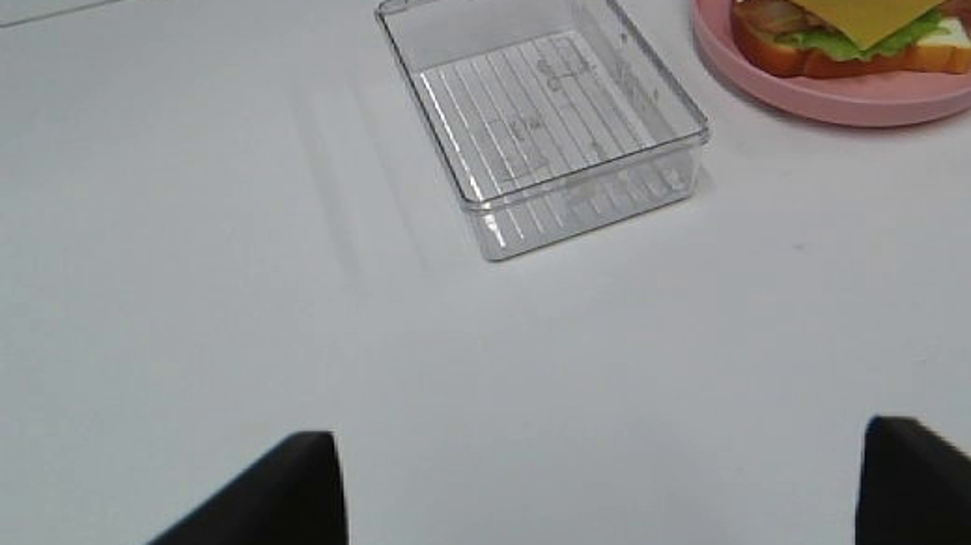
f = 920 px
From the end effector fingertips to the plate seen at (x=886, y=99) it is 441 millimetres.
